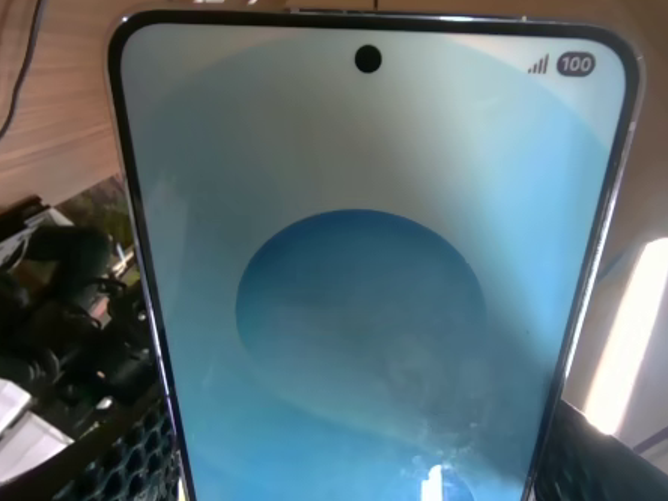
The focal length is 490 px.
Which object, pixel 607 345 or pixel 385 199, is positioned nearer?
pixel 385 199

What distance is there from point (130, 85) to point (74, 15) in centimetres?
35.2

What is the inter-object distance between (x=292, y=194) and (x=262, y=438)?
0.05 meters

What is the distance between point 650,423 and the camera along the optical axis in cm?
242.2

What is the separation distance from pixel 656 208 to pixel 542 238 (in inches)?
40.82

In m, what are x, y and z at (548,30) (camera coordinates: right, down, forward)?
(0.028, -0.029, 0.061)

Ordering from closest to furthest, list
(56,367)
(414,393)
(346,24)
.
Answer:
(346,24) → (414,393) → (56,367)

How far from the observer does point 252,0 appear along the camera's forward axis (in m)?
0.67

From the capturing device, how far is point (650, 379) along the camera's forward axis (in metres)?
2.48

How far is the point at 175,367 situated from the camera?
0.09 metres

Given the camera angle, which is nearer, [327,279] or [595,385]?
[327,279]

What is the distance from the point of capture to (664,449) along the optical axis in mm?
2364

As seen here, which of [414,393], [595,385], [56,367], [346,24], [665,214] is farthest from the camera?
[595,385]

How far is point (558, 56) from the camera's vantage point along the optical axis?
0.06 meters

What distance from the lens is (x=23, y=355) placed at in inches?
18.28

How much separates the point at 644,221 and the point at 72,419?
100.1 cm

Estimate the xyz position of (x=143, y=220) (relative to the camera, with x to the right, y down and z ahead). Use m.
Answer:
(-0.029, -0.005, 0.078)

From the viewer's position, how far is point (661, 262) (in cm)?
231.8

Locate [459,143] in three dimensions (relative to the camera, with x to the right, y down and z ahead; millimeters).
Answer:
(18, -15, 68)

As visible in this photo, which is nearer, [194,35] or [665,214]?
[194,35]

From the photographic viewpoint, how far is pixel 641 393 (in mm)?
2480

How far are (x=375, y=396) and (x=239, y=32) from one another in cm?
6.2
